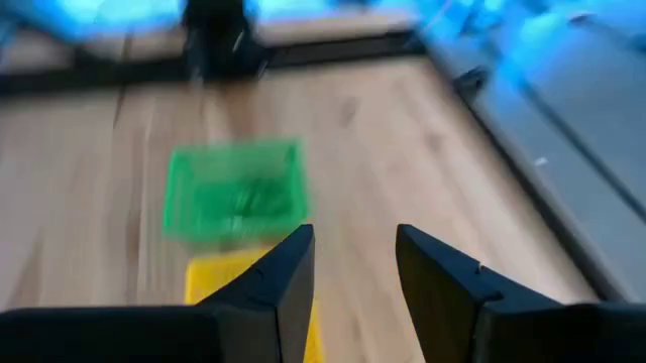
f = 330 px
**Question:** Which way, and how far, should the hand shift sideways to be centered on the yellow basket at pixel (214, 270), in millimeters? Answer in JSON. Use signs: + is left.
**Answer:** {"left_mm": 123}

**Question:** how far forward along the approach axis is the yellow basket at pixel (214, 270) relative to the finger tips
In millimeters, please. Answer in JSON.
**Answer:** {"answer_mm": 171}

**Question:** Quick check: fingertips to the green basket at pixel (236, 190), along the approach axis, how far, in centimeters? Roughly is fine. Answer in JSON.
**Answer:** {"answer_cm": 29}

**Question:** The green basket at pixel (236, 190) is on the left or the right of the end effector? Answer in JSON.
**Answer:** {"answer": "left"}

